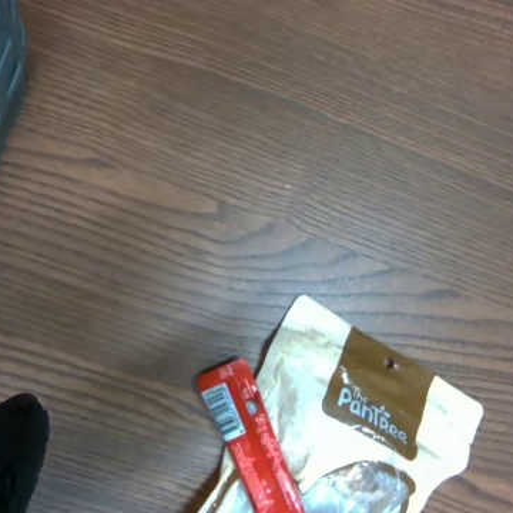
### Teleop question: on the wrist feed, do I drive up or down to aim at the tan PanTree pouch @ (375, 425)?
Down.

### What is the fingertip distance to the red stick packet @ (227, 384)?
7.7 inches.

### I need to line up with the tan PanTree pouch @ (375, 425). How far sideways?
Right by 2.2 inches.

### How far must the jaws travel forward to reach the level of the tan PanTree pouch @ (375, 425)?
5.6 inches.

